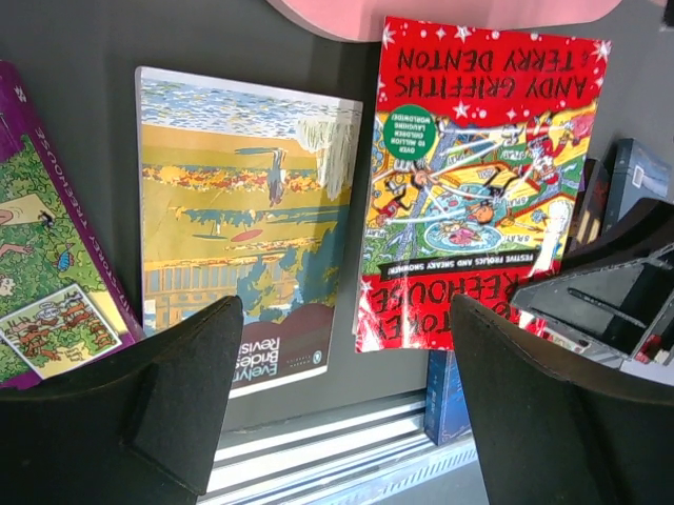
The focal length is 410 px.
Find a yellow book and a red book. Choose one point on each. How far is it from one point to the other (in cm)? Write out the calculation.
Yellow book: at (248, 222), depth ≈ 23.8 cm
Red book: at (474, 180), depth ≈ 24.9 cm
Difference across the image ≈ 13.7 cm
Depth difference = 24.9 − 23.8 = 1.1 cm
Straight-line distance = √(difference across the image² + depth difference²) = √(13.7² + 1.1²) = 13.7 cm
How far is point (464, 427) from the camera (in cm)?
46.8
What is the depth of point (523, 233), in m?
0.261
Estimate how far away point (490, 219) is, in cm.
25.6
